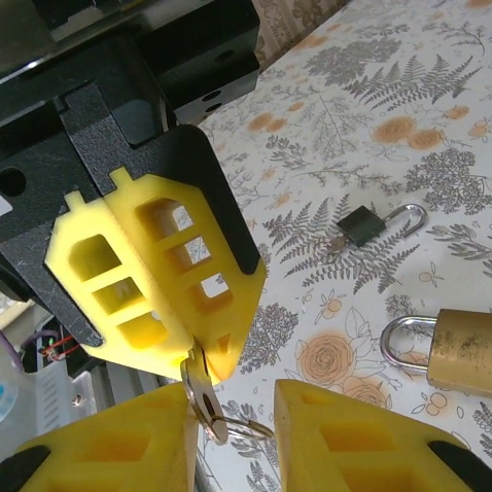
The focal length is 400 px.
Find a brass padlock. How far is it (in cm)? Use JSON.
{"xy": [471, 350], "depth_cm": 21.6}
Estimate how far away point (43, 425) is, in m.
0.385
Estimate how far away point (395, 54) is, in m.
0.501
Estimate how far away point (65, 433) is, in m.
0.068
